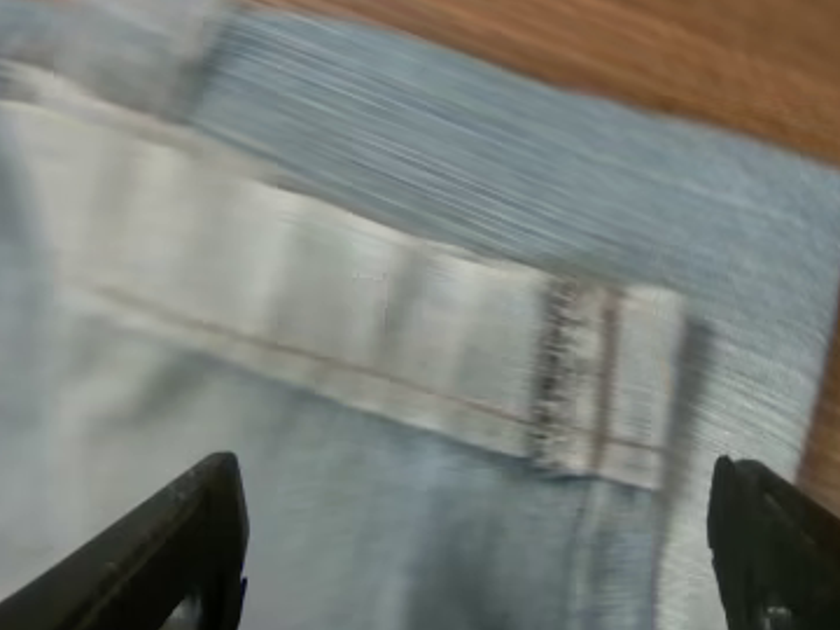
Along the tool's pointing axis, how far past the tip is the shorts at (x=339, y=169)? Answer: About 0.092 meters along the axis.
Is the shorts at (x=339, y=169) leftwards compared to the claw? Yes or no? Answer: Yes.
